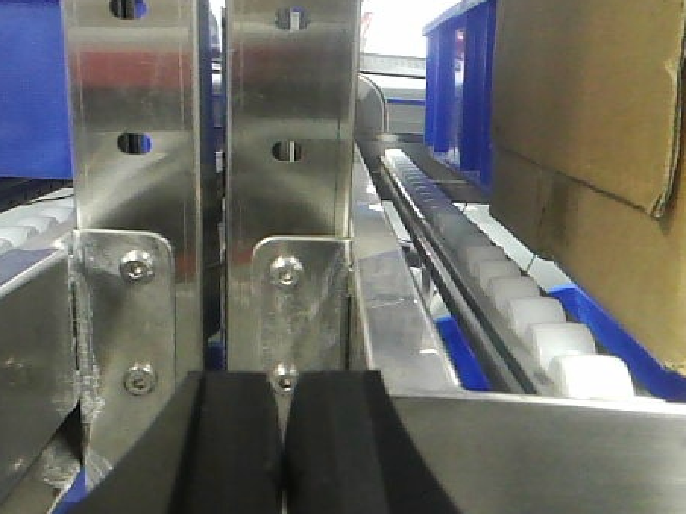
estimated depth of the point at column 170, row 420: 0.093 m
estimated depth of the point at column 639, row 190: 0.309 m
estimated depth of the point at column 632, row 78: 0.311 m
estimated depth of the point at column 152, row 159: 0.269 m
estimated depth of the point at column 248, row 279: 0.286 m
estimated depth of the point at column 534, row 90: 0.457 m
